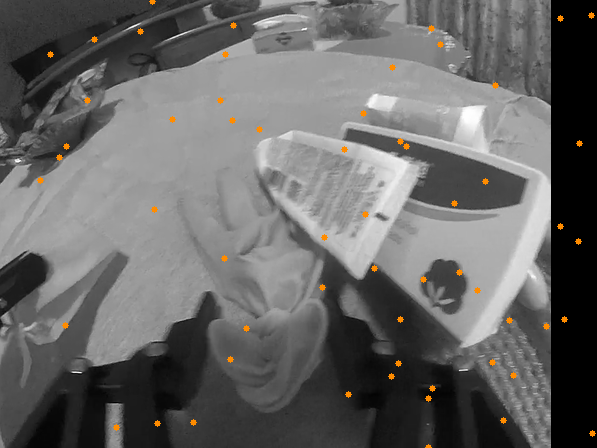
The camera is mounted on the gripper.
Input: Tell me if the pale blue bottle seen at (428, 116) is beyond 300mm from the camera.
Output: no
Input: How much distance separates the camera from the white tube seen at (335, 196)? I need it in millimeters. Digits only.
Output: 113
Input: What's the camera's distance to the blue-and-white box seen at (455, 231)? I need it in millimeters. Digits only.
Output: 69
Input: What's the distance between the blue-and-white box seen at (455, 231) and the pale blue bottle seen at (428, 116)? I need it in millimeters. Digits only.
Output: 102
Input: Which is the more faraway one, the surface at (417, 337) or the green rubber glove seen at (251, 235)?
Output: green rubber glove seen at (251, 235)
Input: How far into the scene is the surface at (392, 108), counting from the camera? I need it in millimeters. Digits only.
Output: 150
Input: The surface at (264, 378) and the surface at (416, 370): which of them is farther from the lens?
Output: surface at (264, 378)
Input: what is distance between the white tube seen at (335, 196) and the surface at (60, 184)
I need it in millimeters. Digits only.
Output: 398
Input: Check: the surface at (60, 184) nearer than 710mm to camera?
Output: yes
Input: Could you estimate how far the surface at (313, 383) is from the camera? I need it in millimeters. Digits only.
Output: 104
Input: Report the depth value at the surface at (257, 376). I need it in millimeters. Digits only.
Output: 96
